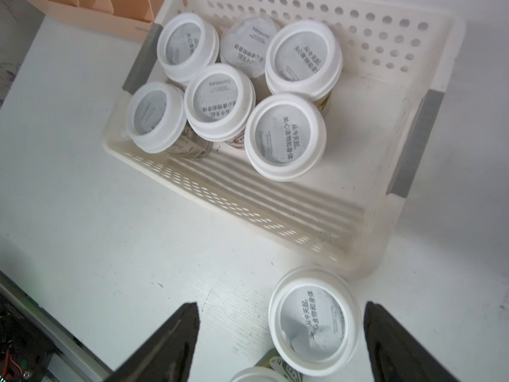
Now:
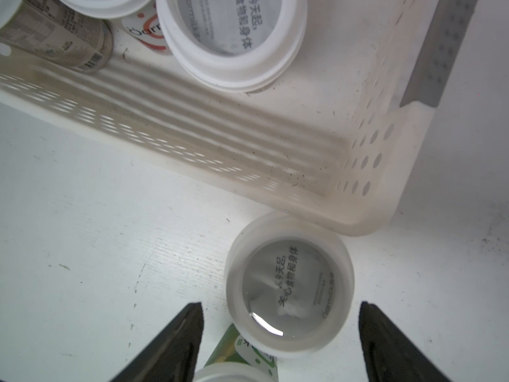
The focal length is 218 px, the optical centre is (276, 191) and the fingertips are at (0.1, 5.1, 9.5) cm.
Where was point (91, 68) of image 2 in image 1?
[198, 158]
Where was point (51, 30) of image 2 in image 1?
[186, 143]
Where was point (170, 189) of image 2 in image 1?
[234, 236]
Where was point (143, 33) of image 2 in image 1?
[232, 142]
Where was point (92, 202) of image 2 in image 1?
[184, 241]
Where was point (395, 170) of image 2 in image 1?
[380, 235]
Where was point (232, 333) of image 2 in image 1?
[270, 355]
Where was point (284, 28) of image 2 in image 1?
[312, 148]
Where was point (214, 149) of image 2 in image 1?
[267, 210]
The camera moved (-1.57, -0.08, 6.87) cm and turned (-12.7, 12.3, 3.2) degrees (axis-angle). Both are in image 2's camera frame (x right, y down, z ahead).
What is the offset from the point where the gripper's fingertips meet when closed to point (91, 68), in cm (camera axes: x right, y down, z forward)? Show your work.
Same point in image 1: (198, 158)
Lens distortion: small
Without the rotation = (198, 158) rotated by (12.7, -12.3, -3.2) degrees = (129, 106)
Disparity in x = 129 - 91 = 38 px
Pixels from centre = 129 - 276 = -147 px
Depth = (focal length * move right - pixels from centre * move ahead) / disparity = (218 * (-1.57) - (-147) * 6.87) / 38 = (-342.26 - (-1009.89)) / 38 = 667.63 / 38 = 17.6 cm
Right of the camera ~ -15.1 cm
Down from the camera ~ -9.3 cm
Offset = (right, down, depth) - fingertips = (-15.1, -9.3, 17.6) - (0.1, 5.1, 9.5) = (-15.2, -14.4, 8.1) cm
Is that point where the fingertips would close? no
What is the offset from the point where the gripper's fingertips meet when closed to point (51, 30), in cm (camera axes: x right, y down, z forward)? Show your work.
Same point in image 1: (186, 143)
Lens distortion: small
Without the rotation = (186, 143) rotated by (12.7, -12.3, -3.2) degrees = (109, 86)
Disparity in x = 109 - 51 = 58 px
Pixels from centre = 109 - 276 = -167 px
Depth = (focal length * move right - pixels from centre * move ahead) / disparity = (218 * (-1.57) - (-167) * 6.87) / 58 = (-342.26 - (-1147.29)) / 58 = 805.03 / 58 = 13.9 cm
Right of the camera ~ -14.5 cm
Down from the camera ~ -9.6 cm
Offset = (right, down, depth) - fingertips = (-14.5, -9.6, 13.9) - (0.1, 5.1, 9.5) = (-14.6, -14.7, 4.4) cm
Is that point where the fingertips would close? no
